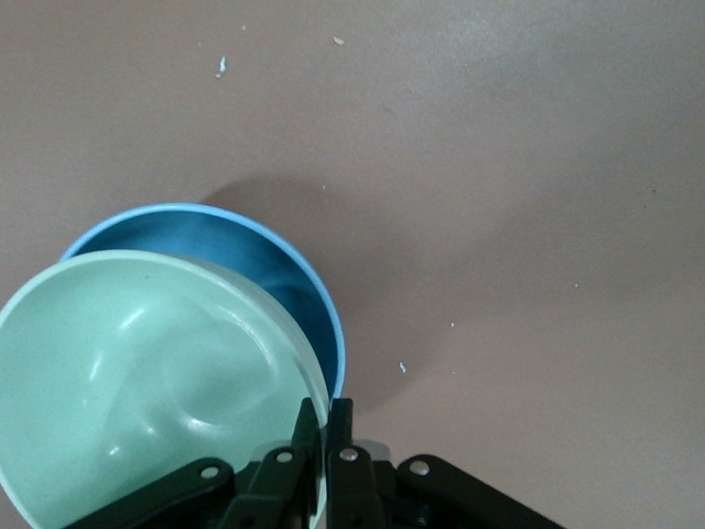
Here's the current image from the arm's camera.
So which is further, the spot at (573, 405) or the spot at (271, 83)?

spot at (573, 405)

What's the distance to the spot at (378, 17) from the camera position? Give it in mm. Number only.

197

Tell me how far into the scene the spot at (454, 478) sits, measured from the camera. Give it in mm. Number only.

104

How far is the spot at (407, 110) from me, looking through this camera? Give it in mm. Number only.

207

Need depth of the spot at (564, 278) from the camera. Give it in mm. Number only.

222

How far is the spot at (615, 140) from me, looking through this camera? Give it in mm. Number only.

207

how far away is the spot at (407, 110) from the spot at (615, 140)
Give it in mm. Number only.

103

